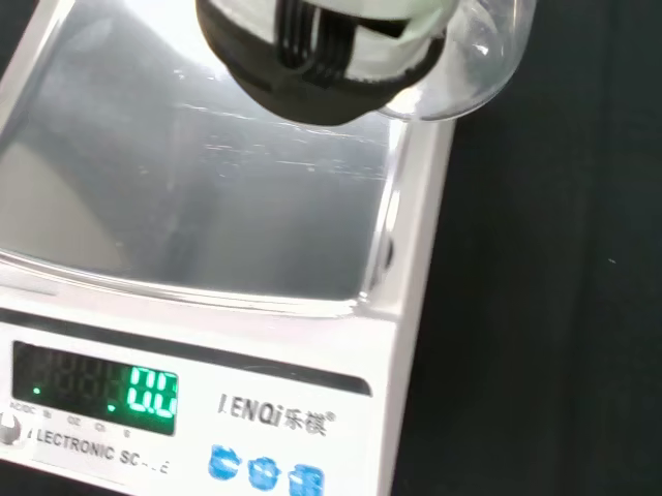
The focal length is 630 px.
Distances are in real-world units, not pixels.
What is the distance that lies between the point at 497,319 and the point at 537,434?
0.050 metres

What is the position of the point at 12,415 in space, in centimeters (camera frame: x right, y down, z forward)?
(-13.5, 7.0, 26.8)

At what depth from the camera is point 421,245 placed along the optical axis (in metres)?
0.249

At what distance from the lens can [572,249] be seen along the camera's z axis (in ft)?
0.941

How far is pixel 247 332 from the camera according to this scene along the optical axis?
0.776 feet

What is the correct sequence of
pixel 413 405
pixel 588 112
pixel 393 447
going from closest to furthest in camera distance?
1. pixel 393 447
2. pixel 413 405
3. pixel 588 112

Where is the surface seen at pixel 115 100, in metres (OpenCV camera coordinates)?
(-0.098, -0.067, 0.286)

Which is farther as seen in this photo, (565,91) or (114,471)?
(565,91)

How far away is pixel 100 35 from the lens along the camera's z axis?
11.58 inches

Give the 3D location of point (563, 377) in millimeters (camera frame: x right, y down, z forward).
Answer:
(96, 54, 266)

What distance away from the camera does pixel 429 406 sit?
0.270 meters

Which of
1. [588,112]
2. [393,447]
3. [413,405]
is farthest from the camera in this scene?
[588,112]

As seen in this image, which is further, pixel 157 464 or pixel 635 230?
pixel 635 230

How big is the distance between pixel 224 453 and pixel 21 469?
0.107 meters

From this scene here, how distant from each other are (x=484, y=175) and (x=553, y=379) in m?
0.102

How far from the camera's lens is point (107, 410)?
255 millimetres

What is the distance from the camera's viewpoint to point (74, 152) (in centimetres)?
27.0

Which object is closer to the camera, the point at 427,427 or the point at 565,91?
the point at 427,427

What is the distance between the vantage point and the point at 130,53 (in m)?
0.297

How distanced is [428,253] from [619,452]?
0.355 feet

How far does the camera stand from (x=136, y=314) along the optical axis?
24.9 centimetres

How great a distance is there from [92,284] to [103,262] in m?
0.011

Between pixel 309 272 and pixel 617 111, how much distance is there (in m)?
0.181
